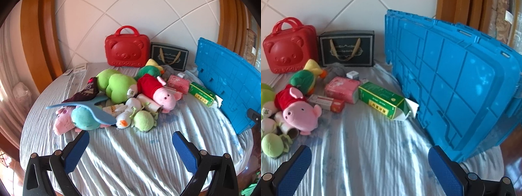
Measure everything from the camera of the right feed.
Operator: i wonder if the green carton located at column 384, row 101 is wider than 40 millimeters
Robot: yes
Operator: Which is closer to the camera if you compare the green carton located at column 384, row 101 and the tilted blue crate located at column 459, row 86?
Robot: tilted blue crate
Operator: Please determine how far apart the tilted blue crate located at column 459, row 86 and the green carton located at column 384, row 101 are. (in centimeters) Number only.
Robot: 26.5
